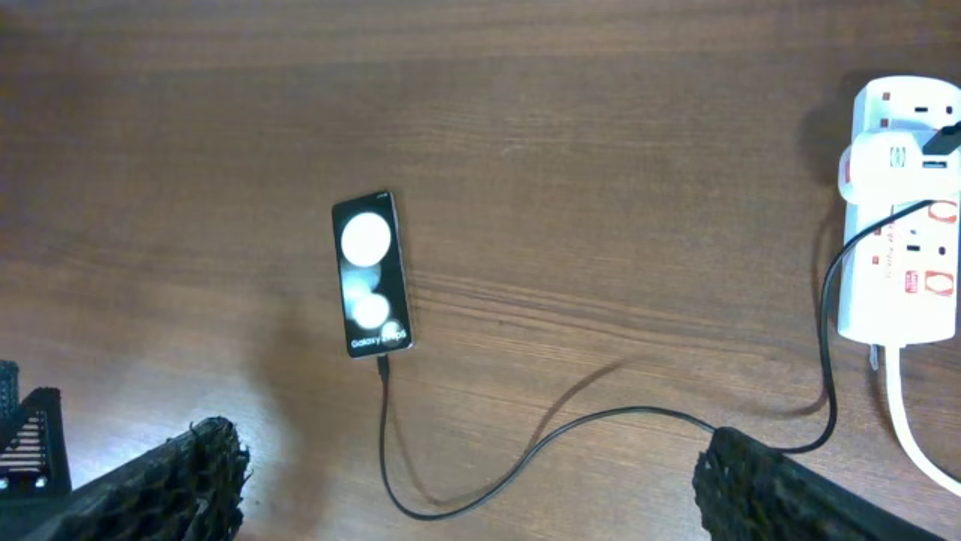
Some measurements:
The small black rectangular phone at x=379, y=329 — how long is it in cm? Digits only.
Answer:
16.3
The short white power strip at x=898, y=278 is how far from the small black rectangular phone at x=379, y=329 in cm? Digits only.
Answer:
42.8
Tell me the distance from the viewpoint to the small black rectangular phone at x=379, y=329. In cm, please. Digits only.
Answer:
48.2
